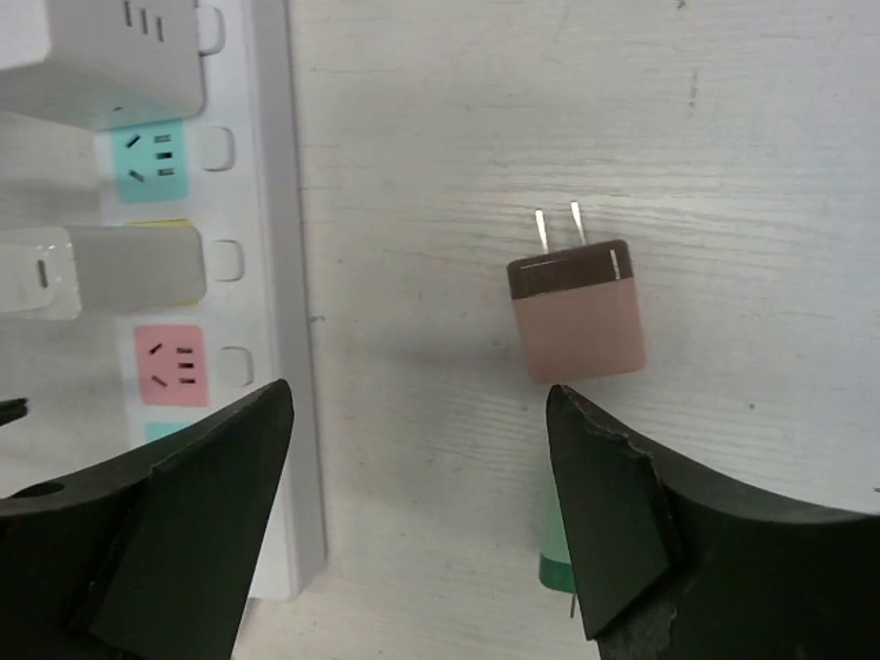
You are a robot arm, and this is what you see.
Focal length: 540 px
Q: Trimming one side off the image so that the plug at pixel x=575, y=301 stays in, which side goes, the right or left?
A: Left.
Q: Does a rightward nudge carry the plug toward the centre or away from the centre of the image?
A: Away from the centre.
